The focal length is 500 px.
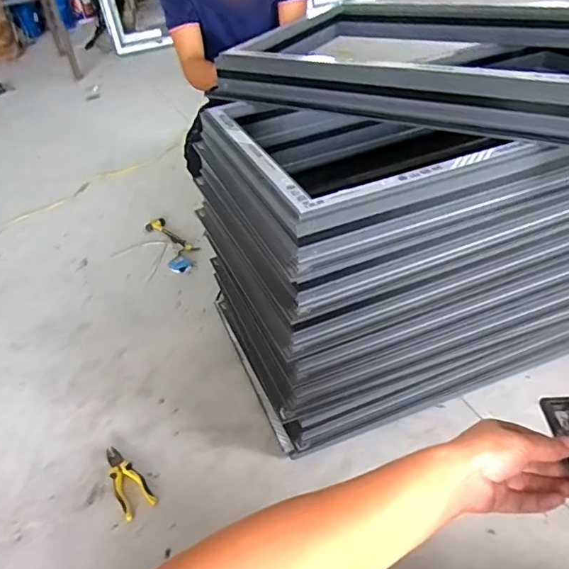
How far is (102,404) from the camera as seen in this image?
1.262 m

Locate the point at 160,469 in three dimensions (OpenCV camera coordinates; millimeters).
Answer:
(-283, 422, 1111)

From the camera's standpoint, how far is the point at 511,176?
801 millimetres

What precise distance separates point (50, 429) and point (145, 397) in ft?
0.784

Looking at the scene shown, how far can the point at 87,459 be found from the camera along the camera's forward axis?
1.136m

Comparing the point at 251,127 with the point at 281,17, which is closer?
the point at 251,127

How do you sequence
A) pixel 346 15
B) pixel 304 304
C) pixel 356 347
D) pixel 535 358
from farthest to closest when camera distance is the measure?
pixel 346 15, pixel 535 358, pixel 356 347, pixel 304 304

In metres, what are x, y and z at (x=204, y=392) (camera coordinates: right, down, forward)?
(-0.209, 0.283, 1.284)

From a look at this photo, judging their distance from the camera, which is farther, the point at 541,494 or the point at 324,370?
the point at 324,370

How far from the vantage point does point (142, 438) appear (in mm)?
1181

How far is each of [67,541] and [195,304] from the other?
76.7cm

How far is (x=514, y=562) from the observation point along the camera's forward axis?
0.924 metres

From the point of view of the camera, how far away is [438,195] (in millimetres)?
773

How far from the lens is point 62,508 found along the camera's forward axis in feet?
3.394

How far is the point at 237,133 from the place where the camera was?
0.916 meters

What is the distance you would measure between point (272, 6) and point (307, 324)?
110.7 cm

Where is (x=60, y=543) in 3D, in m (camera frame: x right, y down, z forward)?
(-0.460, 0.533, 0.983)

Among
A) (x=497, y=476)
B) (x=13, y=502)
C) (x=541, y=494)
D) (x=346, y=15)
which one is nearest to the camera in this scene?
(x=497, y=476)

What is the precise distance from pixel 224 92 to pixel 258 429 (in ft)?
2.527

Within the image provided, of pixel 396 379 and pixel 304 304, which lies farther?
pixel 396 379

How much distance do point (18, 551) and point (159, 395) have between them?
17.84 inches

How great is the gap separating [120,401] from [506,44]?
1.272m

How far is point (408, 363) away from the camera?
1029mm
